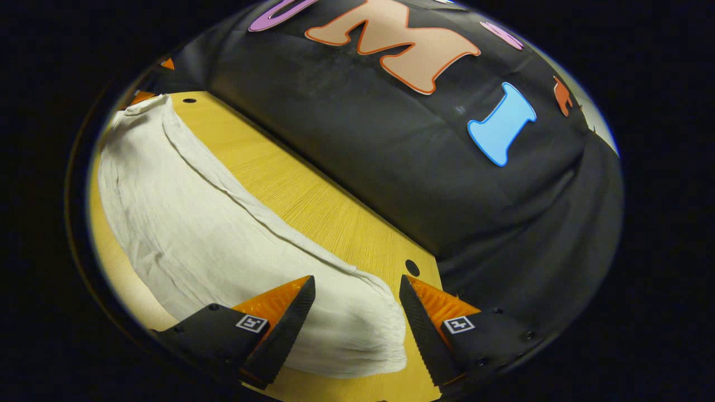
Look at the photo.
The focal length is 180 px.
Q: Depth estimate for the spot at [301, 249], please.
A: Roughly 23.9 cm.
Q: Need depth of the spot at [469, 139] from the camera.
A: Maybe 33.2 cm.
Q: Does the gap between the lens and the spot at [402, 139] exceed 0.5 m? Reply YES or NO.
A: NO
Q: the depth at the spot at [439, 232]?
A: I'd estimate 51.2 cm.
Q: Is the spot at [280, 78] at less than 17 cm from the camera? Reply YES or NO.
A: NO
